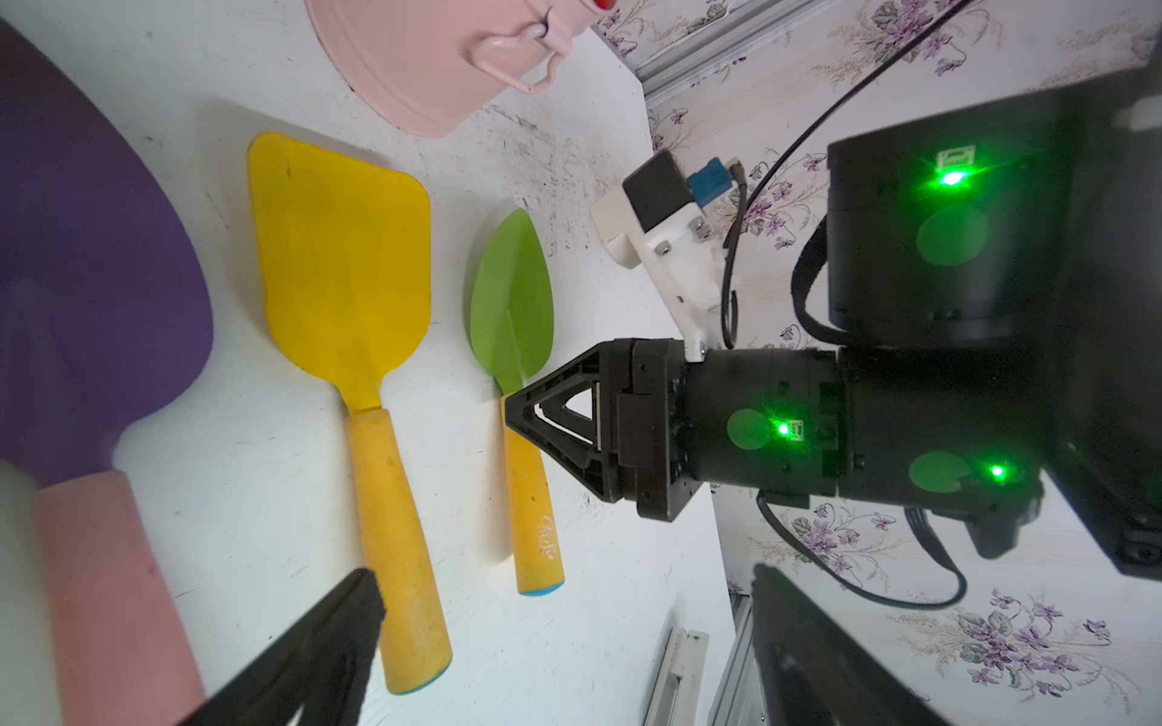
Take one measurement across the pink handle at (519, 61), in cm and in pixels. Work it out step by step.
Physical size ≈ 3.9 cm
Edge pixels: (490, 75), (571, 39)
Apparent size = sqrt((571 - 490)^2 + (75 - 39)^2) = 89 px
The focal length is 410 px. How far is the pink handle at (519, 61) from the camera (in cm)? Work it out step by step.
Distance = focal length * physical size / apparent size = 410 * 3.9 / 89 = 18.0 cm
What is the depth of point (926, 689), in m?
0.52
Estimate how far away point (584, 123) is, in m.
0.40
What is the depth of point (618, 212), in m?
0.19
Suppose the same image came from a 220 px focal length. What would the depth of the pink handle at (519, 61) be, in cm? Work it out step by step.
Distance = focal length * physical size / apparent size = 220 * 3.9 / 89 = 9.6 cm
